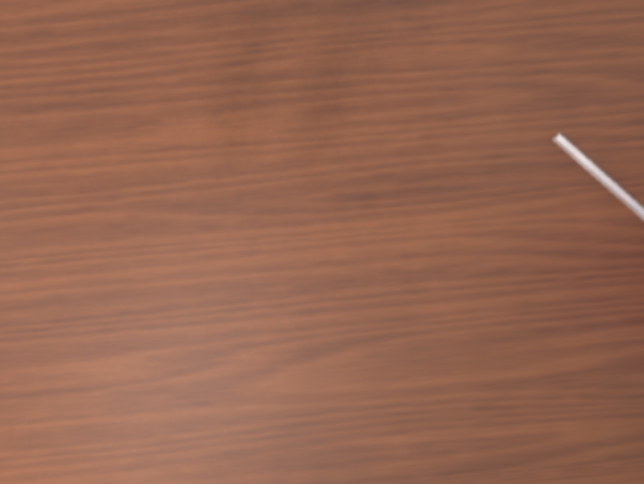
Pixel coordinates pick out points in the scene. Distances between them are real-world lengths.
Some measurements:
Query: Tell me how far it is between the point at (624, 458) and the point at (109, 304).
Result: 19.5 centimetres
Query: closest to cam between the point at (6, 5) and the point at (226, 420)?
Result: The point at (6, 5)
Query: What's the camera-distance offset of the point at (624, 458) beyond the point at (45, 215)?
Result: 3.8 centimetres
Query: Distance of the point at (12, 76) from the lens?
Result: 21.7 centimetres
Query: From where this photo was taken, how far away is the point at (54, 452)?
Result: 24.9 centimetres
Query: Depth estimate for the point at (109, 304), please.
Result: 23.7 centimetres
